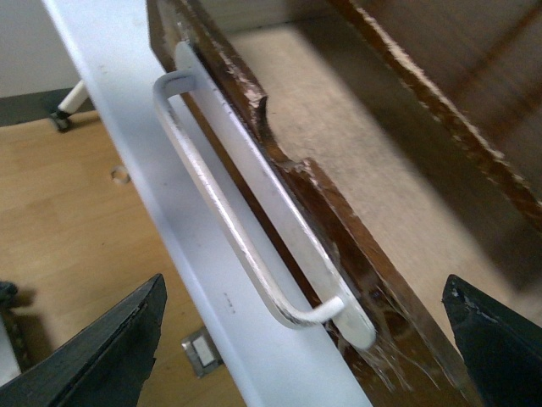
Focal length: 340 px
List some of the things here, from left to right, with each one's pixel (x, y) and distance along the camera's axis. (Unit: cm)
1. small metal bracket: [204, 357], 94.3 cm
2. white metal handle: [342, 307], 16.2 cm
3. brown wooden drawer: [384, 186], 25.8 cm

